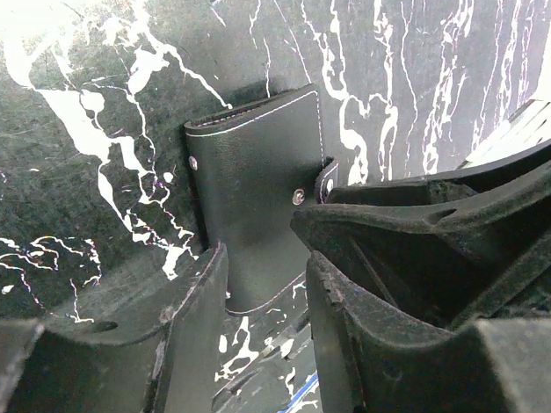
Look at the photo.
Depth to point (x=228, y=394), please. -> 0.244 m
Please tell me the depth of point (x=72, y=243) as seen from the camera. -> 0.144 m
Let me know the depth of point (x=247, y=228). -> 0.181 m
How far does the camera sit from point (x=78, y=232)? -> 0.145 m
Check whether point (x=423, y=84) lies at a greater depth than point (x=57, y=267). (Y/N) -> Y
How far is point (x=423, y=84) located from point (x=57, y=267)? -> 0.271 m
